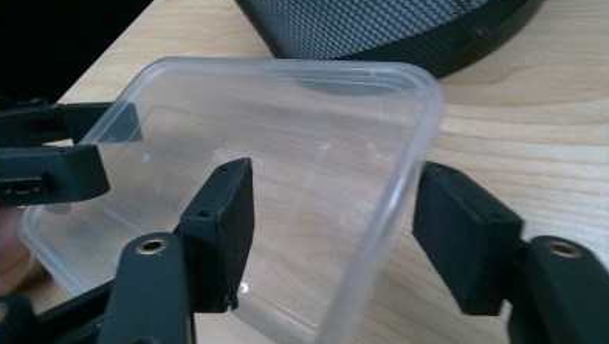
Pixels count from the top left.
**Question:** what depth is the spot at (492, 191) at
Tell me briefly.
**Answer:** From the lens, the spot at (492, 191) is about 14.1 centimetres away.

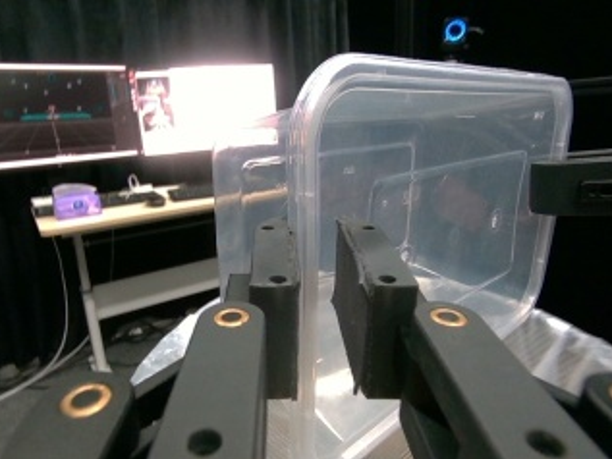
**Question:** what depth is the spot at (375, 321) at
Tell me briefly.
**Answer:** From the lens, the spot at (375, 321) is about 8.0 centimetres away.

